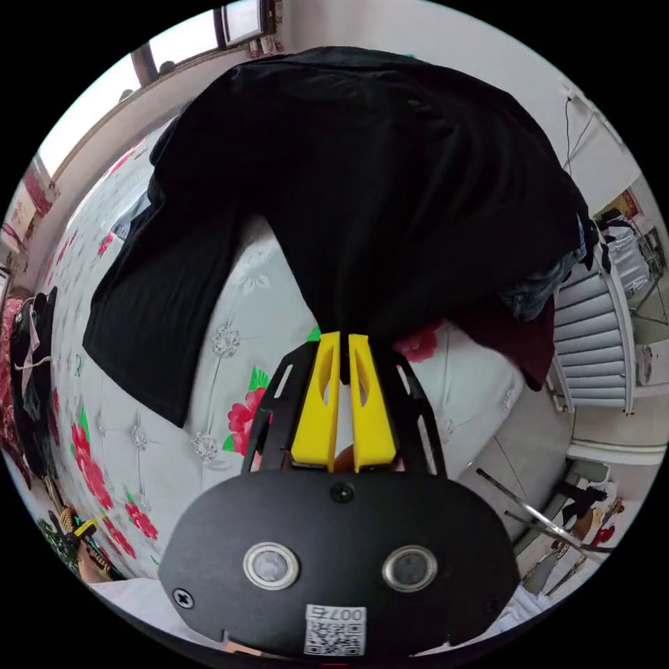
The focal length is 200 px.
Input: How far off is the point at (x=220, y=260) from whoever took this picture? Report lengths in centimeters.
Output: 19.5cm
